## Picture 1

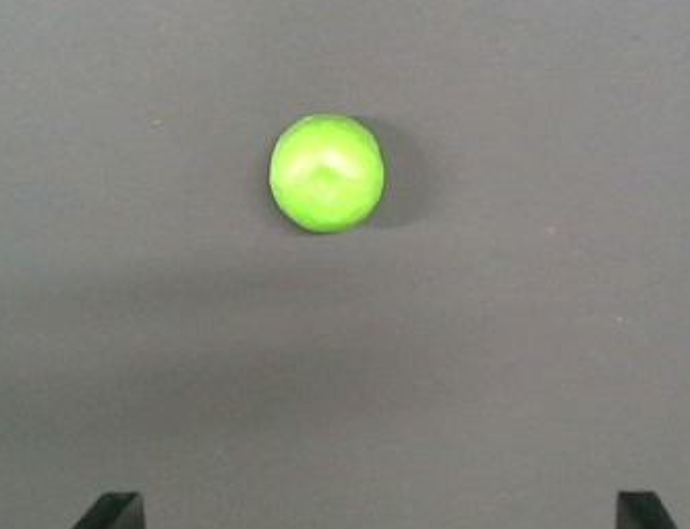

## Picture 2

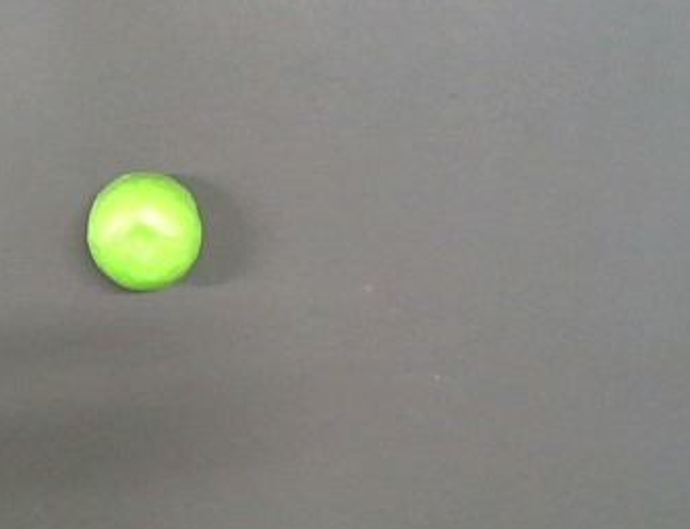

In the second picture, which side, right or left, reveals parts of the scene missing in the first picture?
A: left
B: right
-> B
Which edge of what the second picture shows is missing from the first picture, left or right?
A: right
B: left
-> A
